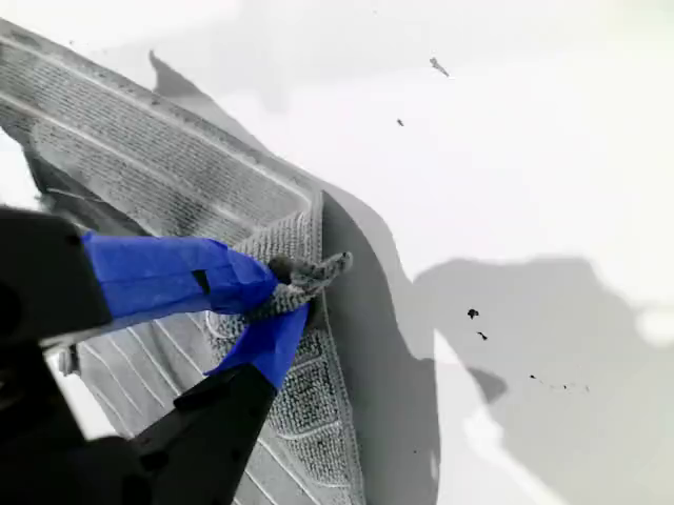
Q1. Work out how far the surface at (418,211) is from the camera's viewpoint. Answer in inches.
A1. 6.1

